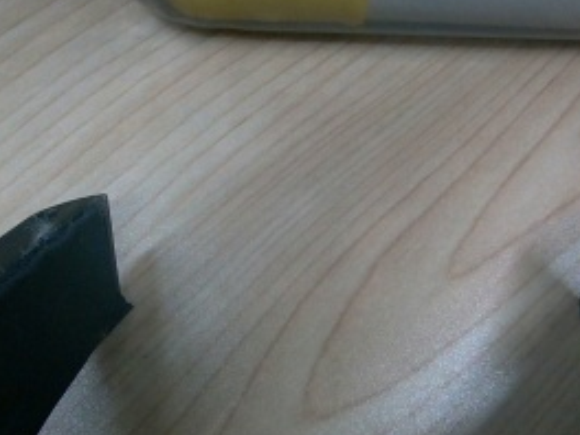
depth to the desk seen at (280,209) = 10.6 cm.
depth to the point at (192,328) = 9.7 cm.
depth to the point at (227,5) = 11.4 cm.
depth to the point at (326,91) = 11.8 cm.
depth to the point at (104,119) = 11.6 cm.
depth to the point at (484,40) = 12.4 cm.
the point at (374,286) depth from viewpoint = 9.9 cm.
